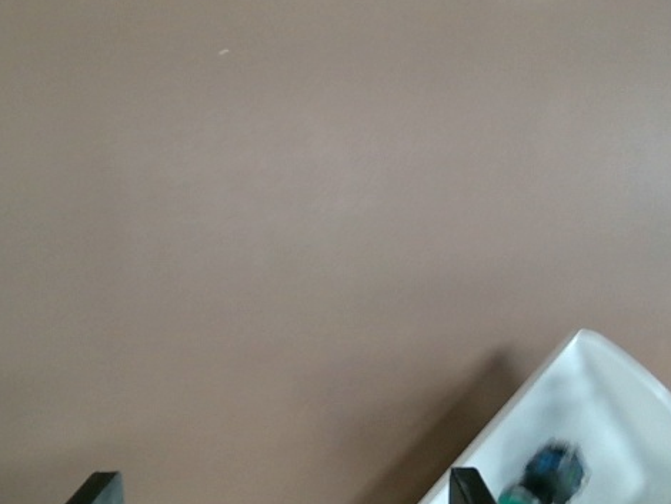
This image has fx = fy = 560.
> Camera-wise, pixel (x=19, y=484) or pixel (x=179, y=73), which is closer? Tell me briefly.
The nearer one is pixel (x=19, y=484).
> What's the camera depth reading for pixel (x=270, y=350)? Tell me briefly.
The camera is 46.3 centimetres from pixel (x=270, y=350).
> what depth is pixel (x=79, y=9) at
Tell me briefly.
Looks like 41.1 centimetres.
> Is pixel (x=133, y=310) less than 70 centimetres out from the lens? Write 1 for yes and 0 for no.
1
> How far would I have to move to get from pixel (x=313, y=214) to pixel (x=280, y=276) in a straight line? Tell me briefly.
Just about 6.1 centimetres.
